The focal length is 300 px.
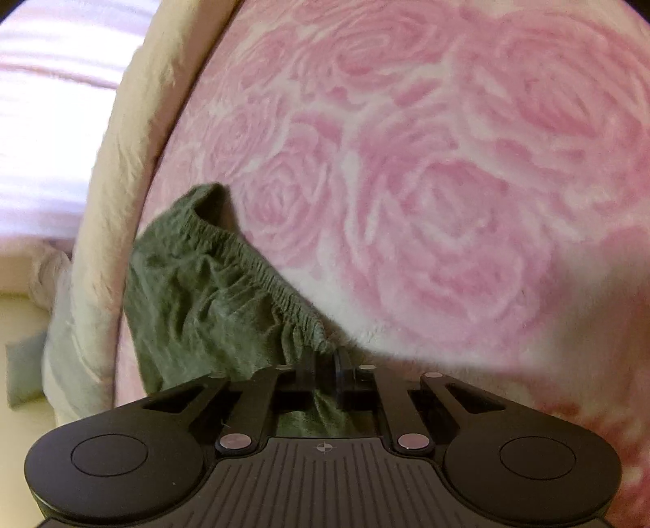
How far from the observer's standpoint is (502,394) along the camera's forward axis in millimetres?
116

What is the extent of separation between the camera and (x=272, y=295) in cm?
19.1

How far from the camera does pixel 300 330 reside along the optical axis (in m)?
0.169

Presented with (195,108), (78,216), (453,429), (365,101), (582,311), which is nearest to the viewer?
(453,429)

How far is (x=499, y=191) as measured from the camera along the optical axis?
122mm

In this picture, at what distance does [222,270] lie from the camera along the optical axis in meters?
0.211

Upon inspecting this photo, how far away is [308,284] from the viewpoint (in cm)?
19.9

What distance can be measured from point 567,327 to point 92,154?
192.0 cm

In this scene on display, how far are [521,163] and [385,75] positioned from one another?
0.110 meters

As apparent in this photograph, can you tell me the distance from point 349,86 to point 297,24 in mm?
149

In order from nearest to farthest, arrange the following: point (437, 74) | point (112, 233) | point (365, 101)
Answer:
point (437, 74) < point (365, 101) < point (112, 233)

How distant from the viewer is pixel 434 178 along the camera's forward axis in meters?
0.145

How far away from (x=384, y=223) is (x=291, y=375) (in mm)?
102

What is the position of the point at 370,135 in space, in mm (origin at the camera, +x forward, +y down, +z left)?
(173, -92, -30)

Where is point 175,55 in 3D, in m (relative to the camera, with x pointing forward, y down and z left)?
(0.361, -0.384, 0.248)

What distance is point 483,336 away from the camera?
126mm

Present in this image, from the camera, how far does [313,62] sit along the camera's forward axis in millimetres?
214

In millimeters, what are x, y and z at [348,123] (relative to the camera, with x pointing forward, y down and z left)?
(186, -108, -18)

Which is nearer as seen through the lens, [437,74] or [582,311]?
[582,311]

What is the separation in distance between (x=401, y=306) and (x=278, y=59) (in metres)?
0.277

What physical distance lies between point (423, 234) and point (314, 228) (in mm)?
80

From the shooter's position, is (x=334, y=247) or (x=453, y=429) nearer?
(x=453, y=429)

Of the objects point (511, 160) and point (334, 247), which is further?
point (334, 247)
